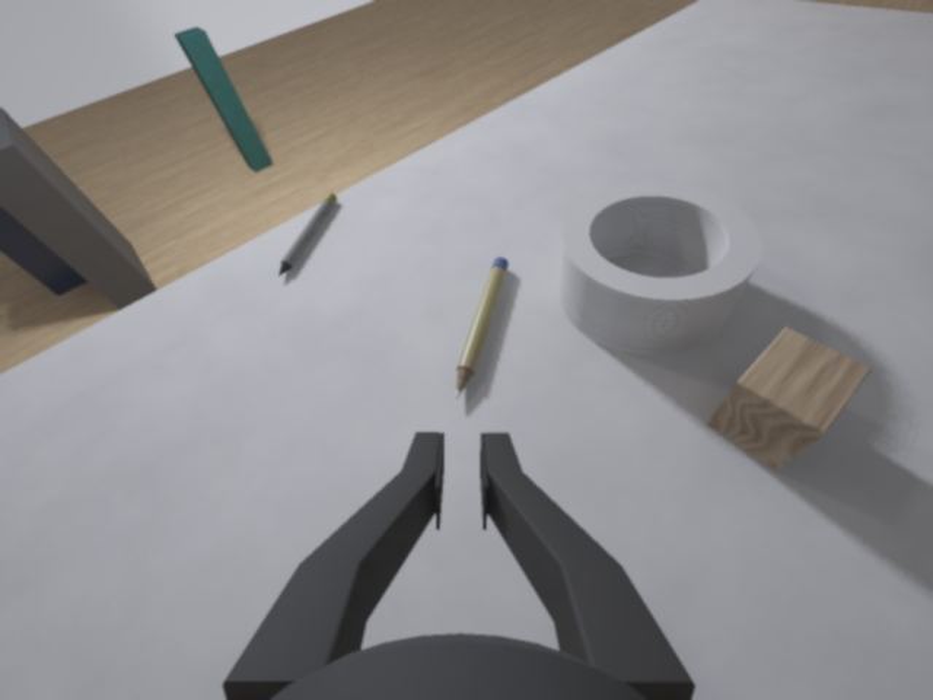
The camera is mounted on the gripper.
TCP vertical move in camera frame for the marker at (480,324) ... Up.
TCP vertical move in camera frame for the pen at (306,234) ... Up.
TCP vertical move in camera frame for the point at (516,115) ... Up.
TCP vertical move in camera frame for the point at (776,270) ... Up.
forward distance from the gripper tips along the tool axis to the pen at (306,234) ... 234 mm.
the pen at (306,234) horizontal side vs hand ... Left.
